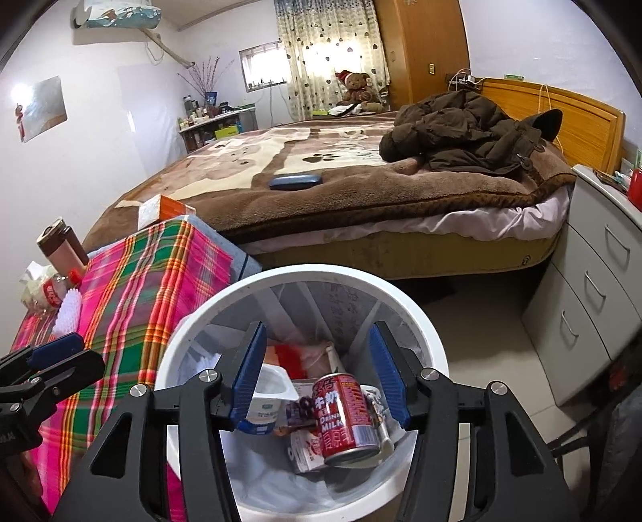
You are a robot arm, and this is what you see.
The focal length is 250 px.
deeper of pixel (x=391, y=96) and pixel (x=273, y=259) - Pixel (x=391, y=96).
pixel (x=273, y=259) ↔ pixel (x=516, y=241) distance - 0.61 m.
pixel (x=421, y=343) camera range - 0.17 m.
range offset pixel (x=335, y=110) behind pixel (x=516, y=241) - 1.49 m.
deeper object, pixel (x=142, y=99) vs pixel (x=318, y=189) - Pixel (x=142, y=99).
